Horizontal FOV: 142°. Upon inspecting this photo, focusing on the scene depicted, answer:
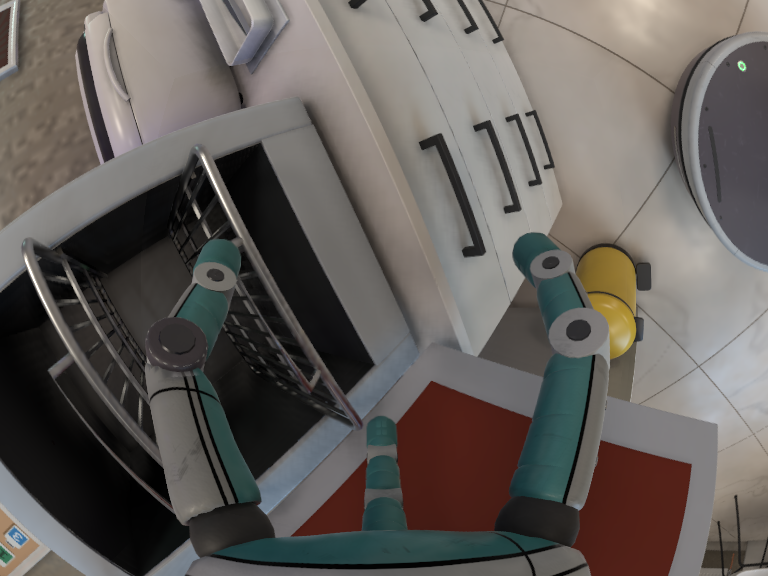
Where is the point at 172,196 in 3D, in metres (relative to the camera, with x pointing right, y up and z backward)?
(-0.189, 0.082, -0.225)

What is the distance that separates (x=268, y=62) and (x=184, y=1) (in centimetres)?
20.1

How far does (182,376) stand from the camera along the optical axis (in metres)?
0.052

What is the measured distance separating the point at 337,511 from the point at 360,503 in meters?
0.019

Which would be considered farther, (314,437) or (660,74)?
(660,74)

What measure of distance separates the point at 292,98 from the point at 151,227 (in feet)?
0.689

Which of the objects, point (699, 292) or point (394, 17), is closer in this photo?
point (394, 17)

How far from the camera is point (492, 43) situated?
0.541 metres

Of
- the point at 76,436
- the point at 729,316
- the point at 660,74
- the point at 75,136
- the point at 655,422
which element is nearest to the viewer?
the point at 655,422

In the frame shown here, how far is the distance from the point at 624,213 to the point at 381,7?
82.3 centimetres

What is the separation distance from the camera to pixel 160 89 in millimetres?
229

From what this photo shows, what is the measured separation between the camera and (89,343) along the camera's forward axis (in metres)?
0.302

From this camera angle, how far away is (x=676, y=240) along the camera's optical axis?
0.607 meters

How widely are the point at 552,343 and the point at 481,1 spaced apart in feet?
2.750

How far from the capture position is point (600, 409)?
0.154 ft

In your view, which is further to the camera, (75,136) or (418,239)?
(75,136)

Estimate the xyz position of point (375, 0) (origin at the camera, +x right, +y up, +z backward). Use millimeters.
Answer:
(-11, 380, -285)

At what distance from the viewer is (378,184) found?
0.901 ft

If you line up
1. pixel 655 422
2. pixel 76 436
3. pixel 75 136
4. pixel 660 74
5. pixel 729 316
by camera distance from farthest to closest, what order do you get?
pixel 729 316 > pixel 660 74 > pixel 75 136 > pixel 76 436 > pixel 655 422

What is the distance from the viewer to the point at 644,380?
0.873 m

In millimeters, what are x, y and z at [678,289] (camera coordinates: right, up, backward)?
(920, -5, -658)

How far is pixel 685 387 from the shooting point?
744 millimetres

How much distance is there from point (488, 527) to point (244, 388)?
34.4 centimetres
